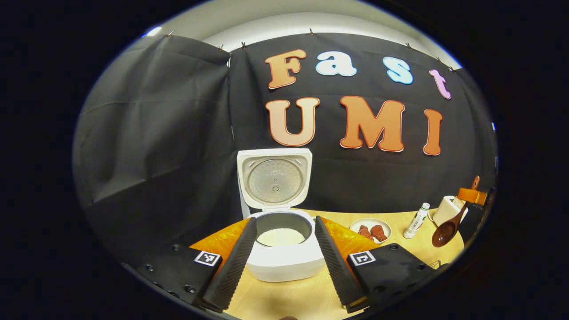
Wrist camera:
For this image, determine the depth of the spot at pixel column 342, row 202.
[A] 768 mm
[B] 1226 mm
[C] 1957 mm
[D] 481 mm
[A]
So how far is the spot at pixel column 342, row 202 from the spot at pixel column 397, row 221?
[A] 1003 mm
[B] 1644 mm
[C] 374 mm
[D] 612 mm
[C]
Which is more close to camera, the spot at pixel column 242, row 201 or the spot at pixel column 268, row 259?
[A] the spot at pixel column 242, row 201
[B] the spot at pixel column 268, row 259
[B]
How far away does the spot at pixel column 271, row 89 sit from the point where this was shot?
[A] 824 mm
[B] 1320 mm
[A]
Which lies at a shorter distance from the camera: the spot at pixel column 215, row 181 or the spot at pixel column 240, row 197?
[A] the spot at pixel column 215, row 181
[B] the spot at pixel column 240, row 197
[A]
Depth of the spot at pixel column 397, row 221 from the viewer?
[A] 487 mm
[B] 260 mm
[A]
